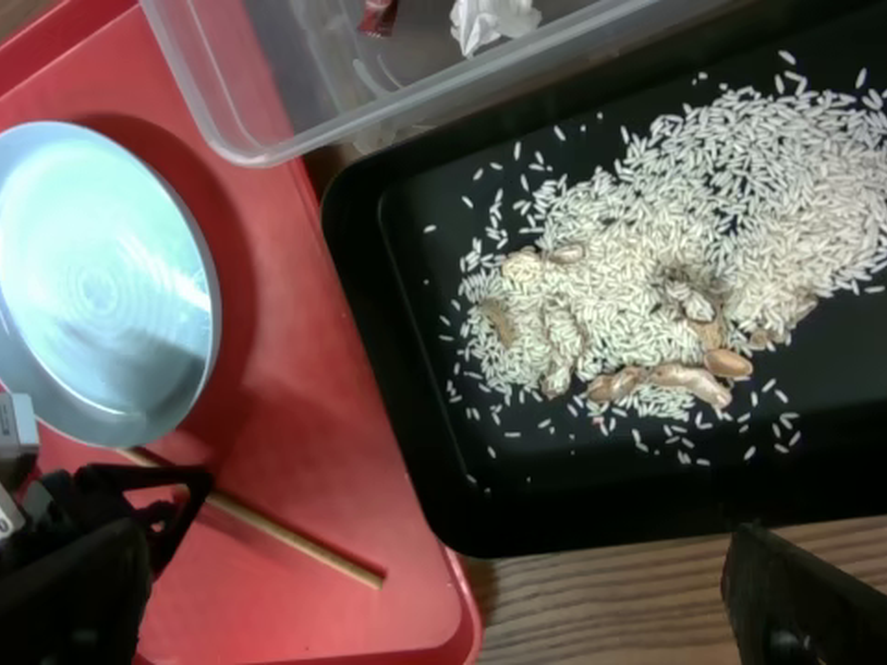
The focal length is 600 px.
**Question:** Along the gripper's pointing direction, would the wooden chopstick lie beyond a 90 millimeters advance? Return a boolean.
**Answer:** True

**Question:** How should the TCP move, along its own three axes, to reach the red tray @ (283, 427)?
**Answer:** Shift 87 millimeters left, 118 millimeters down and 212 millimeters forward.

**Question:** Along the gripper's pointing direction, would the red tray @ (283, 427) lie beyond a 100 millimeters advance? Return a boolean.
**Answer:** True

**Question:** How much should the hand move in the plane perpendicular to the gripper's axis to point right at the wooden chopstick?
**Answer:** Approximately 65 millimeters left and 195 millimeters down.

